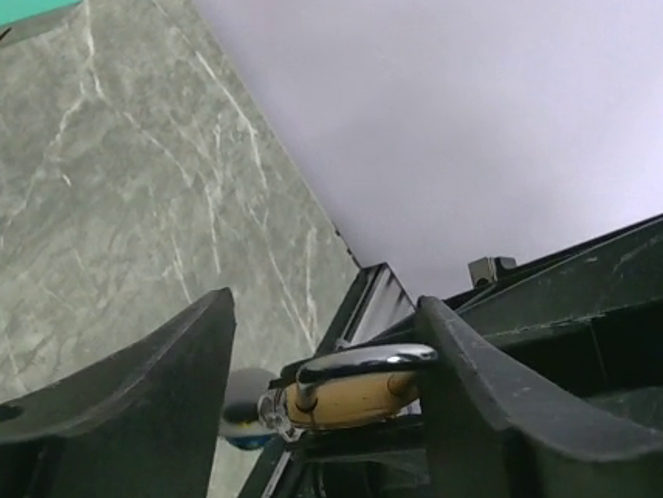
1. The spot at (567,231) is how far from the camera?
approx. 0.676 m
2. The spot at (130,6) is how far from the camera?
approx. 0.550 m
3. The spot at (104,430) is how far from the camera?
approx. 0.074 m
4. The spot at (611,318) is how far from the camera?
approx. 0.151 m
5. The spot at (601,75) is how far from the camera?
approx. 0.569 m
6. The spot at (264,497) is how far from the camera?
approx. 0.530 m
